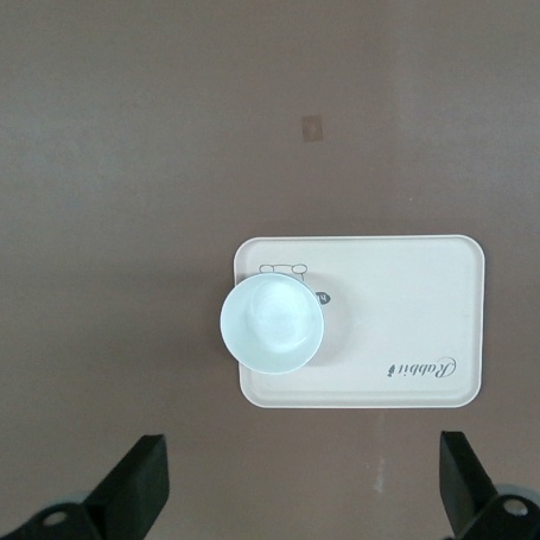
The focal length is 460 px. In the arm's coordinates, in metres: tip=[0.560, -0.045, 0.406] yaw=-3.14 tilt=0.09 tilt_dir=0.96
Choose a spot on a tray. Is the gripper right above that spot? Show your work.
Tray: at (400, 298)
Going straight down, the gripper lands at: (343, 264)
Offset right in the image ≈ 0.069 m
Offset up in the image ≈ -0.044 m
Image right, in the arm's axes = (cos(yaw), sin(yaw)) = (cos(-3.14), sin(-3.14)) = (-1.000, -0.002)
Image up, in the arm's axes = (-sin(yaw), cos(yaw)) = (0.002, -1.000)
Move = offset right · image right + offset up · image up = 0.069 · (-1.000, -0.002) + (-0.044) · (0.002, -1.000) = (-0.069, 0.044) m
Goal = tip + move = (0.560, -0.045) + (-0.069, 0.044) = (0.491, -0.001) m
Length of the move = √((-0.069)² + 0.044²) = 0.082 m
Lined up (within 0.02 m)? 0.082 ≥ 0.02, so no
